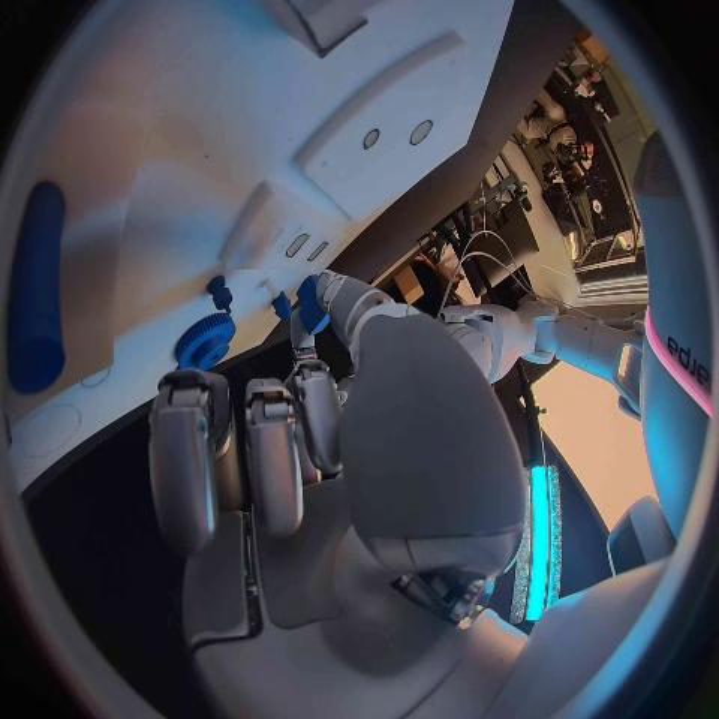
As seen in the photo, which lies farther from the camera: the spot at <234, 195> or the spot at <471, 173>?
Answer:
The spot at <471, 173>
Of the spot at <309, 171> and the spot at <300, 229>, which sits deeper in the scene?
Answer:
The spot at <300, 229>
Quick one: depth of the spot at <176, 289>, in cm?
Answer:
About 9.1 cm
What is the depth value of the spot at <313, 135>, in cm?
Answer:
About 7.8 cm
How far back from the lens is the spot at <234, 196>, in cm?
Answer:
About 7.8 cm
